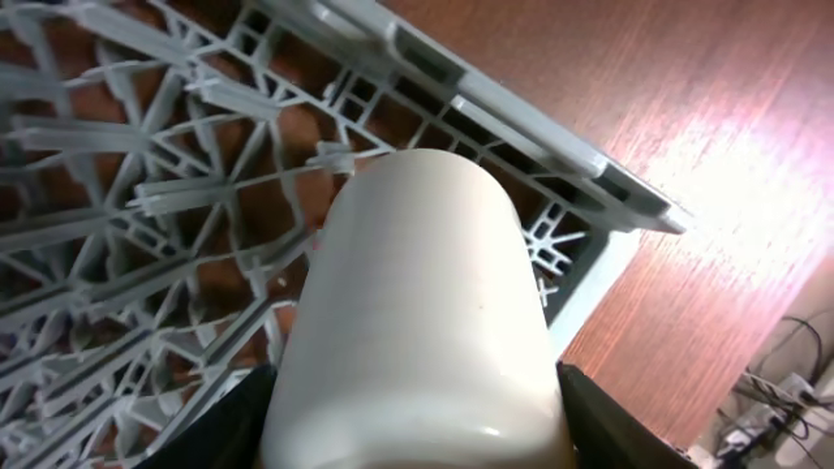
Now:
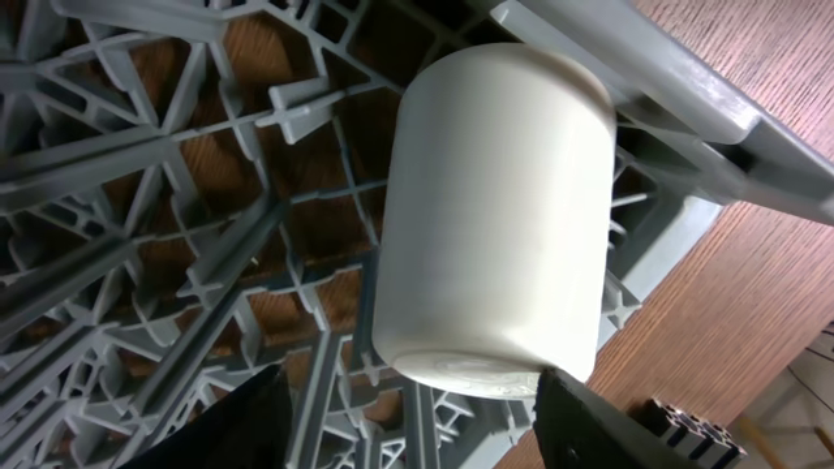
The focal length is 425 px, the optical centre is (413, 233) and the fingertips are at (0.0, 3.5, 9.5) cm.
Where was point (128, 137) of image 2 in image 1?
[203, 181]
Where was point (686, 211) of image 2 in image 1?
[611, 243]
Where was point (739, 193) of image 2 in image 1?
[637, 223]
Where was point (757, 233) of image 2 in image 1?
[681, 268]
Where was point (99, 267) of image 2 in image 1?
[167, 277]
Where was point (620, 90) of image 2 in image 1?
[537, 151]
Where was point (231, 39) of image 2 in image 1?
[283, 119]
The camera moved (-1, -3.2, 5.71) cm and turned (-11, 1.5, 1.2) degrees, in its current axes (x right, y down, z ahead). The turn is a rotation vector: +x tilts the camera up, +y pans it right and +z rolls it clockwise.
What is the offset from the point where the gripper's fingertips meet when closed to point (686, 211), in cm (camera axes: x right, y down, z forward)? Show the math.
In image 1: (611, 243)
Lens distortion: small
Corrected for the turn = (611, 243) rotated by (11, -1.5, -1.2) degrees = (600, 157)
Parallax in x = 600 − 686 = -86 px
Pixels from centre = 600 − 413 = 187 px
Depth = (focal length × move right − pixels from centre × move ahead) ÷ parallax = (425 × (-1) − 187 × 5.71) ÷ (-86) = (-425 − 1067.77) ÷ (-86) = -1492.77 ÷ (-86) = 17.4 cm
Right of the camera = (x − centre x) × depth ÷ focal length = (686 − 413) × 17.4 ÷ 425 = 11.2 cm
Down from the camera = (y − centre y) × depth ÷ focal length = (211 − 233) × 17.4 ÷ 425 = -0.9 cm
Offset = (right, down, depth) − fingertips = (11.2, -0.9, 17.4) − (0.0, 3.5, 9.5) = (11.2, -4.4, 7.9) cm
If I closed now, would that point be between the fingertips? no
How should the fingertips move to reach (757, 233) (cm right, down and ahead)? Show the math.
In image 1: (681, 268)
Lens distortion: small
Corrected for the turn = (681, 268) rotated by (11, -1.5, -1.2) degrees = (666, 181)
Parallax in x = 666 − 757 = -91 px
Pixels from centre = 666 − 413 = 253 px
Depth = (focal length × move right − pixels from centre × move ahead) ÷ parallax = (425 × (-1) − 253 × 5.71) ÷ (-91) = (-425 − 1444.63) ÷ (-91) = -1869.63 ÷ (-91) = 20.5 cm
Right of the camera ≈ 16.9 cm
Down from the camera ≈ 0.0 cm
Offset = (right, down, depth) − fingertips = (16.9, 0.0, 20.5) − (0.0, 3.5, 9.5) = (16.9, -3.5, 11.0) cm
If I closed now, would that point be between the fingertips? no
